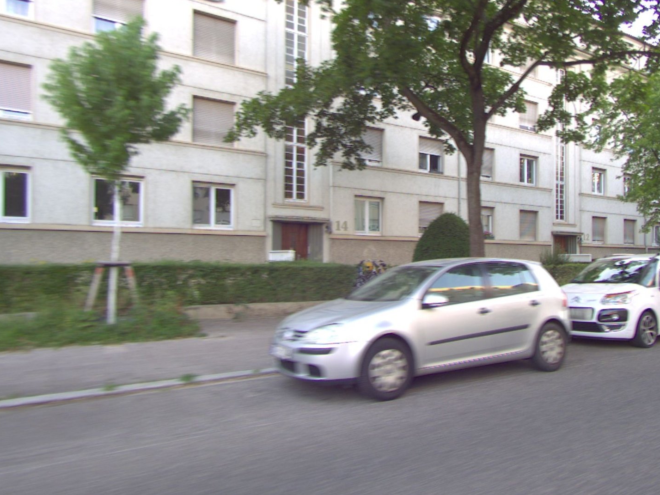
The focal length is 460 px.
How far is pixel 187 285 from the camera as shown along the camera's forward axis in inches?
393

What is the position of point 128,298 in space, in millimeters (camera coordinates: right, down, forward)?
(-4087, 1003, 9522)

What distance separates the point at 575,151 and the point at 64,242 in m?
27.4

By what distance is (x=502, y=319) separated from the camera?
546 centimetres

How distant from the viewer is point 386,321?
4717 millimetres

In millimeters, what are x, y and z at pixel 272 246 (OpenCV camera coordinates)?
(-2281, -37, 18347)

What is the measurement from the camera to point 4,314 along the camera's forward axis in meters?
7.59

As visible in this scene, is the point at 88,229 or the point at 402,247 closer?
the point at 88,229

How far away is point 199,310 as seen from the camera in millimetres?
9844

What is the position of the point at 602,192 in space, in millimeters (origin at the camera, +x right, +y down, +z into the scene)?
(17769, -3414, 28698)

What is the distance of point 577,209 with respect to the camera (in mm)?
27593

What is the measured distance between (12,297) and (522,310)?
28.4 ft

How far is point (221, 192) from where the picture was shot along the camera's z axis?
22765mm

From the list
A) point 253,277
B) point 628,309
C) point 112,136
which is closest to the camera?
point 628,309

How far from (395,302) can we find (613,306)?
483 cm

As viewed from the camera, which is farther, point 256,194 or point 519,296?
point 256,194

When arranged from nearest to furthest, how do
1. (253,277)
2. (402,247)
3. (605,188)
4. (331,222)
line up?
(253,277), (331,222), (402,247), (605,188)

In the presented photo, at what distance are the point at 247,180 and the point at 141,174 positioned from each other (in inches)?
146

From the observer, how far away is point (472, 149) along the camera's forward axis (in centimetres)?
1189

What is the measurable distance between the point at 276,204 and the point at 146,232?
492 centimetres

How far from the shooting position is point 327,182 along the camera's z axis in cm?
1943

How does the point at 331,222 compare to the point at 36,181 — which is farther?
the point at 331,222

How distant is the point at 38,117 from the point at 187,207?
16.6 ft
